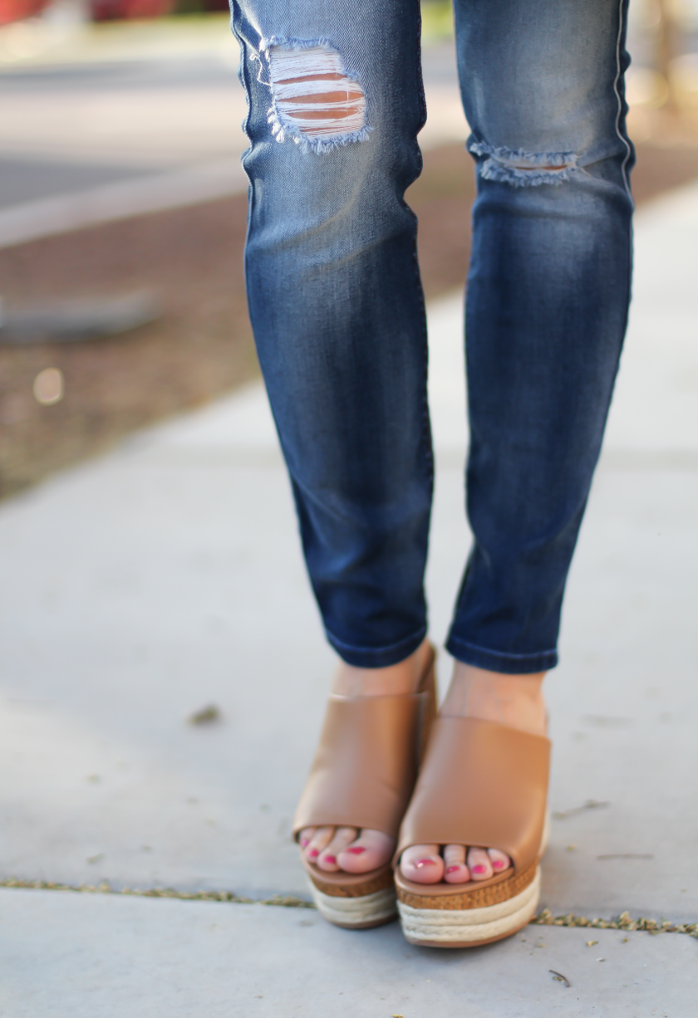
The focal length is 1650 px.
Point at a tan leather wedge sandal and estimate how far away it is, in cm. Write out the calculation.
Pixel: (365, 790)
Edges: (336, 924), (430, 648)
Apparent size = √((430 − 336)² + (924 − 648)²) = 292 px
Real size ≈ 20.0 cm
Distance = focal length × real size / apparent size = 1650 × 20.0 / 292 = 113.0 cm
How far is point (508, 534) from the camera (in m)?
1.124
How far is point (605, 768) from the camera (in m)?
1.258
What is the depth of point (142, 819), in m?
1.222
